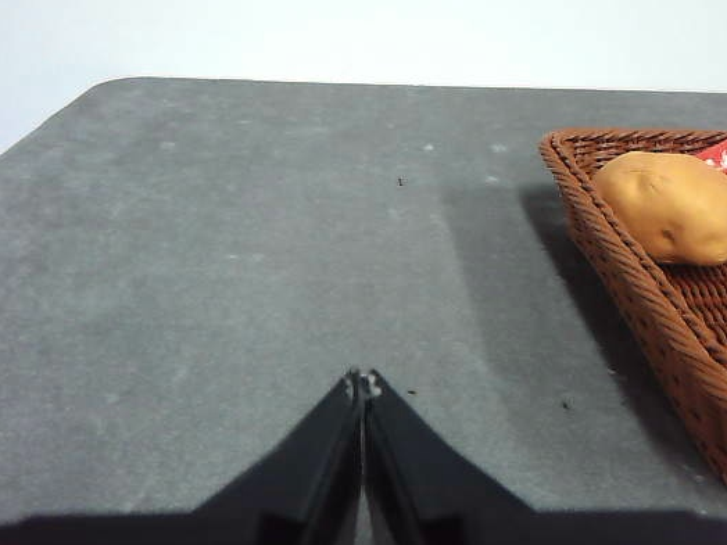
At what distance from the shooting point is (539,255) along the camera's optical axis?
16.59 inches

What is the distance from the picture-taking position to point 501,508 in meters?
0.078

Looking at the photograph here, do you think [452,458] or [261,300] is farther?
[261,300]

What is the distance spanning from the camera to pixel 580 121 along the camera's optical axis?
0.654 metres

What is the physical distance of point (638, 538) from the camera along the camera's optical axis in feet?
0.178

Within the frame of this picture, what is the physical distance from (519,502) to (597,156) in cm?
40.5

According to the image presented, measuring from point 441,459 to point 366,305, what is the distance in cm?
27.6

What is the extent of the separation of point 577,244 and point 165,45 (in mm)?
523

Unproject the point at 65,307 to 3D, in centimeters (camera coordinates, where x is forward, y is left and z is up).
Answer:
(35.7, 16.8, -2.0)

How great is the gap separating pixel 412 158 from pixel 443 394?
0.295 meters

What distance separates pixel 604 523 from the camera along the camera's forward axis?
5.6cm

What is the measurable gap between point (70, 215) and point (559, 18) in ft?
1.832

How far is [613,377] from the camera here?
321 mm

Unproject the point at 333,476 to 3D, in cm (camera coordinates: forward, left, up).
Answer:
(9.2, 0.4, -3.0)

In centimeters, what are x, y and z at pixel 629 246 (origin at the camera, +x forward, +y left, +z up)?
(30.6, -12.9, 1.3)

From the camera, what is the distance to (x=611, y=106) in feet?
2.286

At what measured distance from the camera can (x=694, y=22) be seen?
71.5 centimetres

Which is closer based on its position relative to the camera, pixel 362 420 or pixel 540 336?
pixel 362 420

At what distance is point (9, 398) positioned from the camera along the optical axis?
0.297 m

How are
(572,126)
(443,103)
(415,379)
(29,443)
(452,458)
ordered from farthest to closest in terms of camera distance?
(443,103) > (572,126) > (415,379) > (29,443) > (452,458)

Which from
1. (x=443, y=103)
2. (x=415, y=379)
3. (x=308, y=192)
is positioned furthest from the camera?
(x=443, y=103)

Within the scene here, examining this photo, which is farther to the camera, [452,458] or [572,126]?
[572,126]

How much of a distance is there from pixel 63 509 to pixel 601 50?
0.713 meters
